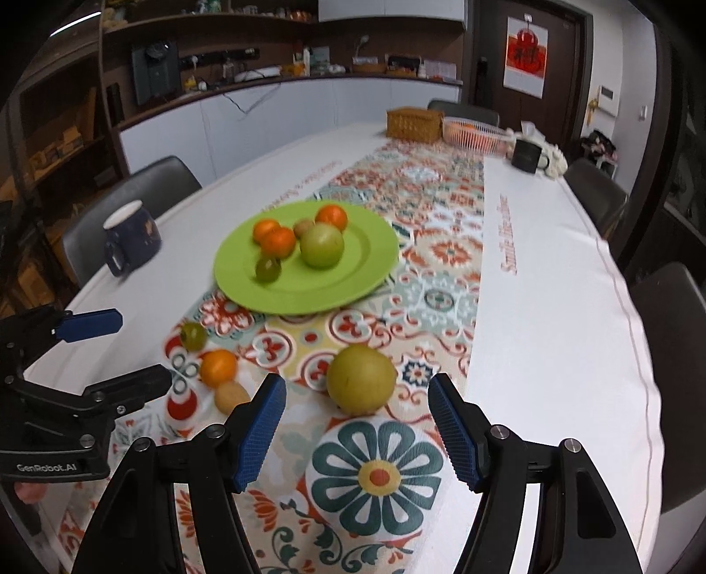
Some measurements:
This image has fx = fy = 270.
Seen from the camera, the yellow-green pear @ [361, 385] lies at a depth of 16.7 cm.
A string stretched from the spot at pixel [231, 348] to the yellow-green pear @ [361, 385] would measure 13.7 cm.
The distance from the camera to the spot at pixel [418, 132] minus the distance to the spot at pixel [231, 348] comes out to 47.5 cm.
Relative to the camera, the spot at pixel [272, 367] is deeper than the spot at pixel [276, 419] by 11.6 cm.
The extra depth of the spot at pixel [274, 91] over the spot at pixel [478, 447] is 99.8 cm.
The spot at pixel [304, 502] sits 14.7 cm from the camera.
